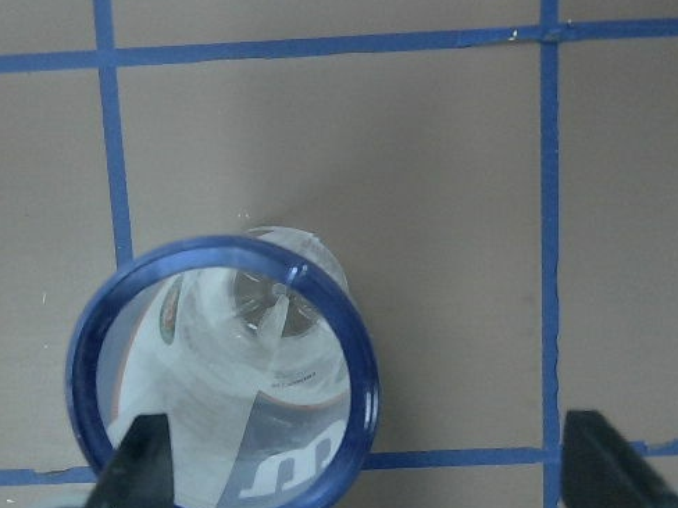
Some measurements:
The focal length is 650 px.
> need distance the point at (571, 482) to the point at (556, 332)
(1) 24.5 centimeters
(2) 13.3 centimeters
(1)
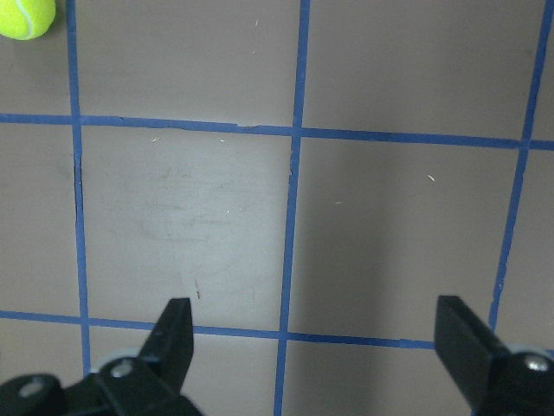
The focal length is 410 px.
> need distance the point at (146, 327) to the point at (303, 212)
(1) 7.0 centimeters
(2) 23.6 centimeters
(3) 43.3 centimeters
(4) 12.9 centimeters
(2)
